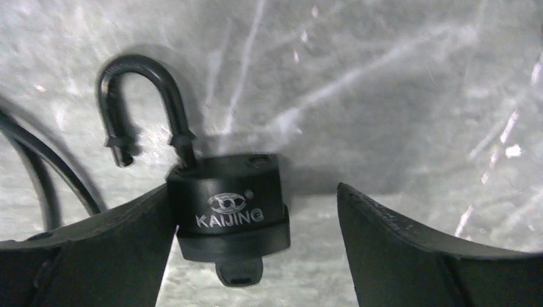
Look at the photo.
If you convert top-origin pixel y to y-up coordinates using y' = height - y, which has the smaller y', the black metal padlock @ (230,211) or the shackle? The black metal padlock.
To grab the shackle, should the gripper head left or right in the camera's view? Left.
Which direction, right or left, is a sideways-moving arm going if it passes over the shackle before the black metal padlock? Right.
